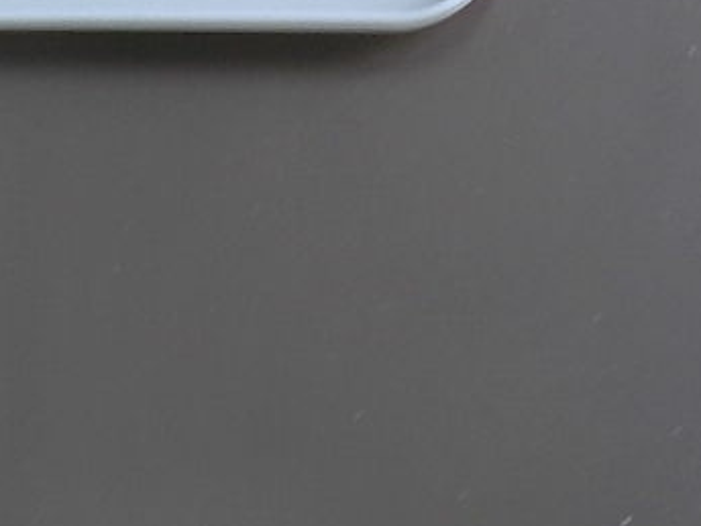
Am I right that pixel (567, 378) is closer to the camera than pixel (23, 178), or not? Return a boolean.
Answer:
true
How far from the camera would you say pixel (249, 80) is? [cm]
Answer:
about 30.7 centimeters
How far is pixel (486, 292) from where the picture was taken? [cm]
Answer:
about 28.1 centimeters
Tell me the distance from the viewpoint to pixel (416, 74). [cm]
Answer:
about 29.7 centimeters
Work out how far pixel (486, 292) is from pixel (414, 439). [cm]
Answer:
about 4.8 centimeters
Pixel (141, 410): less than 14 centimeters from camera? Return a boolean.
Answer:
false
